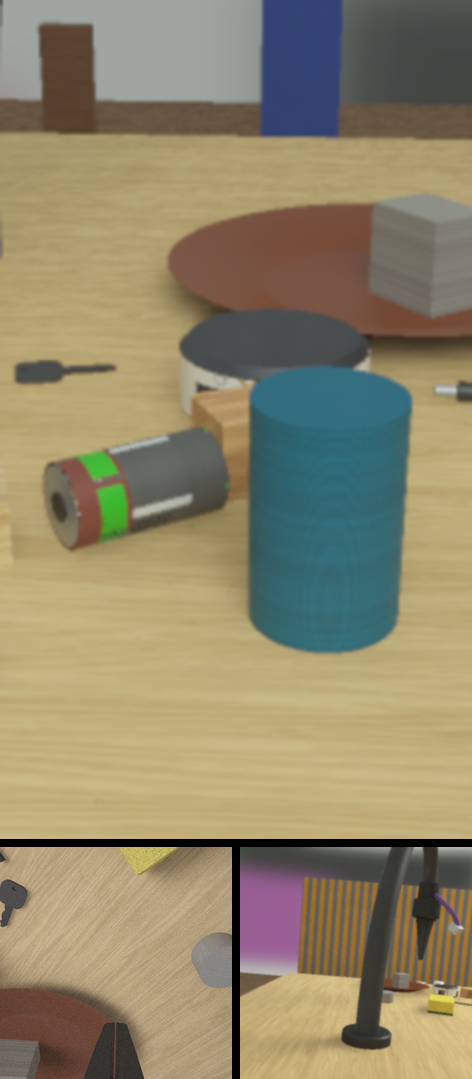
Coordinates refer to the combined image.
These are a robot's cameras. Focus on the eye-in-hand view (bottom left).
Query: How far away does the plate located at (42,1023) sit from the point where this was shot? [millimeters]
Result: 311mm
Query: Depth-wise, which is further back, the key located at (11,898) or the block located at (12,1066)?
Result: the block
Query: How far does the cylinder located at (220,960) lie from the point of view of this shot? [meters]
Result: 0.225m
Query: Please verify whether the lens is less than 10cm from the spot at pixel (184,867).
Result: no
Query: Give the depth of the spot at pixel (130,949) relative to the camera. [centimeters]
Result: 25.2cm
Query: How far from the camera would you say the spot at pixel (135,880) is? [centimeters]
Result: 21.1cm
